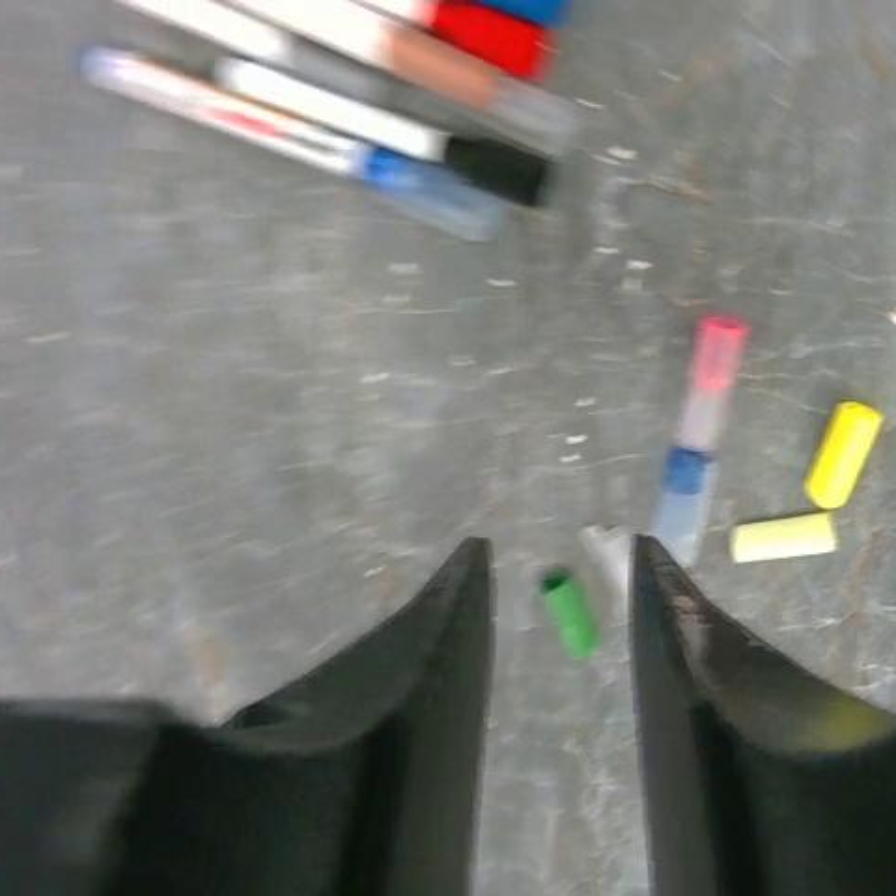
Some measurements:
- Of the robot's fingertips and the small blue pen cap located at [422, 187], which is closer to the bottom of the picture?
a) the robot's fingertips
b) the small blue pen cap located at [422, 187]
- a
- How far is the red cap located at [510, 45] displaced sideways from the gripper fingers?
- left by 13 millimeters
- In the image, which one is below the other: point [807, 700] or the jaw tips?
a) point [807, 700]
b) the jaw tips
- a
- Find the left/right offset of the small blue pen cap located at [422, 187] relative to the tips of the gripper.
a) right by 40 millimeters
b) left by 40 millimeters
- b
